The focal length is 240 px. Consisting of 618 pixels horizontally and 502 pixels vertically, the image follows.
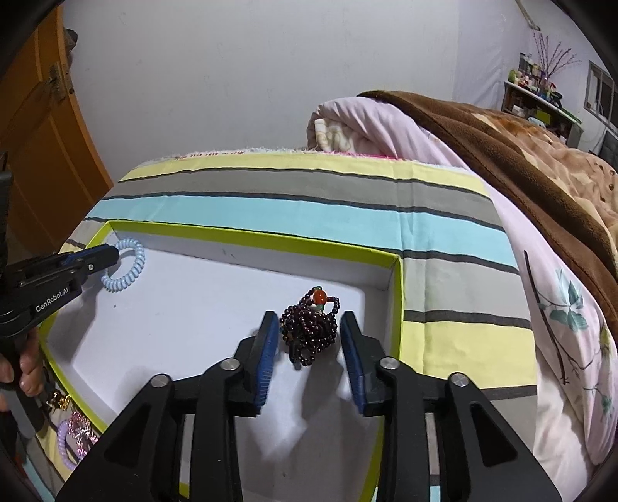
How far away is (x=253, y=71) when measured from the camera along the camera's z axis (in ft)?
2.719

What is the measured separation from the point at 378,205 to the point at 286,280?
112 mm

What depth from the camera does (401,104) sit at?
404 mm

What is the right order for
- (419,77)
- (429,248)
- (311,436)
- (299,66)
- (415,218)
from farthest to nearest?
(419,77) > (299,66) > (415,218) > (429,248) > (311,436)

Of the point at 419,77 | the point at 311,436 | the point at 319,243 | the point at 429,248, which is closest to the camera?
the point at 311,436

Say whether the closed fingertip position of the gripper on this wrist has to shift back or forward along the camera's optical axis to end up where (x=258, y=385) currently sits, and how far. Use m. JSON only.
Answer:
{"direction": "back", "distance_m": 0.057}

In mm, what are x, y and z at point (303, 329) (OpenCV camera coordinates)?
(-2, 35, 115)

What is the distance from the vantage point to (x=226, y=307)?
0.153 metres

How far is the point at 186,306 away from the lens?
15.4 centimetres

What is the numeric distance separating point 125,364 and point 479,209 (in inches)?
13.55

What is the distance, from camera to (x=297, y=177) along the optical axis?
24.6 cm

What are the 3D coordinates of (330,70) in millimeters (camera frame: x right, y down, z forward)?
(116, -941, 904)

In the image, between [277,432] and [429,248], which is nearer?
[277,432]

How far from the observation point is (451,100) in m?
1.132

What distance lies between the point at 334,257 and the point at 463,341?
10.0 cm

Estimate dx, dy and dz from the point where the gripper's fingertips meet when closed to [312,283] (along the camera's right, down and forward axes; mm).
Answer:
(2, -20, 30)

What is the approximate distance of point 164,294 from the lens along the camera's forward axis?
0.530 ft

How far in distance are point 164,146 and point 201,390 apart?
130.7cm

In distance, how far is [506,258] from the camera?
155mm

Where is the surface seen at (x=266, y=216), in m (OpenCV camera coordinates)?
(-0.037, -0.038, 0.210)

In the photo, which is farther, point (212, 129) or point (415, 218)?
point (212, 129)

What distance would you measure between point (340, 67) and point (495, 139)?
94.7 centimetres

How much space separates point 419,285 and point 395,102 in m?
0.461

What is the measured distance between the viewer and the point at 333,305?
0.135 metres

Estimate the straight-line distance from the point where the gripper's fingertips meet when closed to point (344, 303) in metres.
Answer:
0.031

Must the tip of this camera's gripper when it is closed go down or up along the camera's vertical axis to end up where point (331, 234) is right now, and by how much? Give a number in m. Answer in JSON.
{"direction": "up", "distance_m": 0.056}
